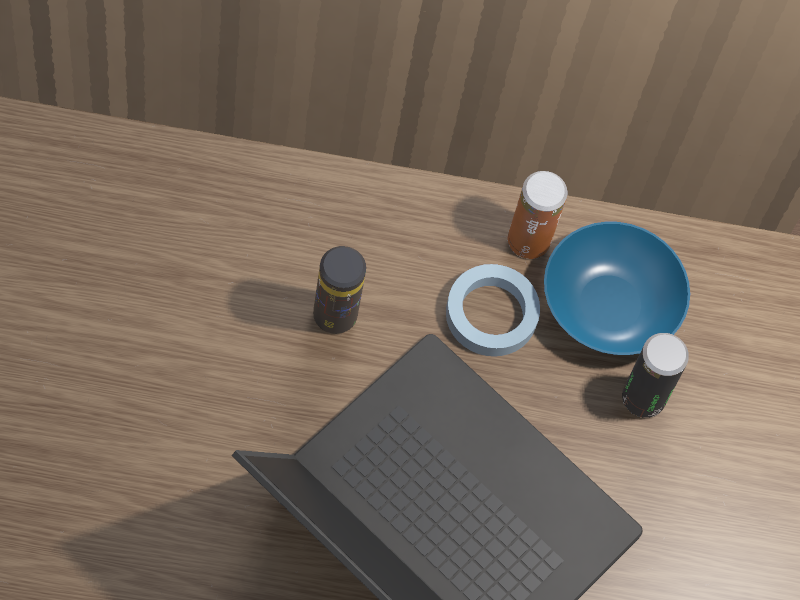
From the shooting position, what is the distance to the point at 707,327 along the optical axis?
105.33 inches

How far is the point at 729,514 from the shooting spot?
8.445 ft

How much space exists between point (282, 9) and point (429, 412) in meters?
0.75

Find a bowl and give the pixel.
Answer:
[616, 287]

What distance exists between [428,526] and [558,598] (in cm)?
16.8

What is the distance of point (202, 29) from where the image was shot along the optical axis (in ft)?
10.30

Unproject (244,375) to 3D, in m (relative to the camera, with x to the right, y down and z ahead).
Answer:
(-0.182, 0.088, 2.591)

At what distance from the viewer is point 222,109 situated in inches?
131.19

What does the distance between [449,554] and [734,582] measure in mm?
331

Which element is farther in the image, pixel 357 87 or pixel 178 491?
pixel 357 87

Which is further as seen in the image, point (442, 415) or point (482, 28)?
point (482, 28)

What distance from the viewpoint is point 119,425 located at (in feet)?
8.36

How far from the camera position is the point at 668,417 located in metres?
2.62

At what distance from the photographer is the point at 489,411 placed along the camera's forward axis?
8.490ft

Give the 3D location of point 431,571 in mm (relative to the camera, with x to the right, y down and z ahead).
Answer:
(36, 306, 2497)

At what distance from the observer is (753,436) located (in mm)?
2619

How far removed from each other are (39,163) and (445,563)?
698 mm

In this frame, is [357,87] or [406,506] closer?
[406,506]
